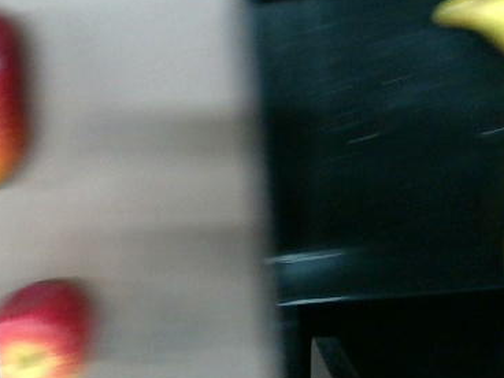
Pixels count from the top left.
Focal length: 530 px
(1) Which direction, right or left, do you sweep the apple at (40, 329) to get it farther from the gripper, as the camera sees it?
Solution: Left.
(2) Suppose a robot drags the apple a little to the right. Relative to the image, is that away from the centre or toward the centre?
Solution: Toward the centre.
